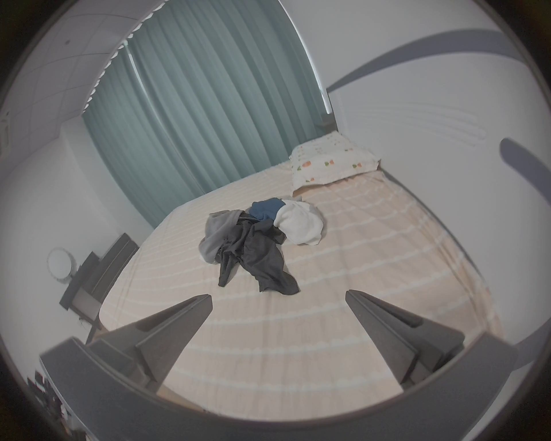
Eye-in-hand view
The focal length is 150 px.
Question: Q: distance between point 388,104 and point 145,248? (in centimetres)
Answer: About 181.2cm.

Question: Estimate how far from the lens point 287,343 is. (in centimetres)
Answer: Close to 25.6cm.

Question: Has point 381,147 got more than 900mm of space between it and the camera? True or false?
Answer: False.

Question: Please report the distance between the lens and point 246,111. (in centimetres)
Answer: Its depth is about 124.4cm.

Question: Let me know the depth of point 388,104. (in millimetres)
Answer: I'd say 322mm.

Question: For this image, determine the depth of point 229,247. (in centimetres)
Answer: The depth is 51.2cm.

